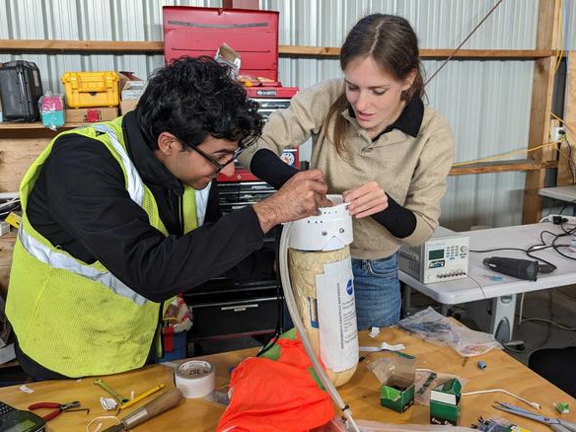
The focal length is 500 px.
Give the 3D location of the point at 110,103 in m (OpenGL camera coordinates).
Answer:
(-0.90, 0.57, -2.57)

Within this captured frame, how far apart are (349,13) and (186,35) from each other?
3.93ft

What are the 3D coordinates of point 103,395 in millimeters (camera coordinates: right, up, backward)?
(-393, -381, -1077)

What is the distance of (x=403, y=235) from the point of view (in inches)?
52.2

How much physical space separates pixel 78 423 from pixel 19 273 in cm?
40

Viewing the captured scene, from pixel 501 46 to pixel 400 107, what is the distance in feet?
8.92

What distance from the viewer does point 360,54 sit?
125 centimetres

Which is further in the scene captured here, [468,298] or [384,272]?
[468,298]

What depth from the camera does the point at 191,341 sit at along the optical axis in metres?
2.55

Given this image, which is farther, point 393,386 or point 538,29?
point 538,29

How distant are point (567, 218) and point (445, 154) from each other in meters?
1.68

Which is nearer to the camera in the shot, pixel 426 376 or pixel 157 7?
pixel 426 376

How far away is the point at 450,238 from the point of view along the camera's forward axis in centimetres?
190

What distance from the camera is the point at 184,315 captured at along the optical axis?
239 cm

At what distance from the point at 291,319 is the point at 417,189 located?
23.1 inches

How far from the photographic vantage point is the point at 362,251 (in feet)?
4.87

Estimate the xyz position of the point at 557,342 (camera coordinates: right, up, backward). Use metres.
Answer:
(1.61, -0.75, -2.98)

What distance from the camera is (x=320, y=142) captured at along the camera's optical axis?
1479mm

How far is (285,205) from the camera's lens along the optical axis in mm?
966

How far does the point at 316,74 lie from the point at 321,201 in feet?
7.89

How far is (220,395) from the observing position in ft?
3.52

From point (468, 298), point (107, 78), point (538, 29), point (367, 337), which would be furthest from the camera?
point (538, 29)

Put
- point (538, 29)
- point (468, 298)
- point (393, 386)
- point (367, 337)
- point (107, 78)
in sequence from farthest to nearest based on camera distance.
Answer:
point (538, 29) > point (107, 78) > point (468, 298) > point (367, 337) > point (393, 386)
